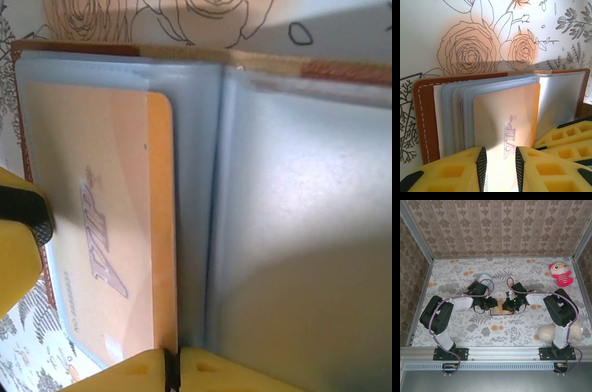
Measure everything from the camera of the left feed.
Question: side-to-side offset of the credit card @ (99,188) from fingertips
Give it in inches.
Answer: left 0.7

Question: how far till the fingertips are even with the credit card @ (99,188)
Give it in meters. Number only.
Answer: 0.015

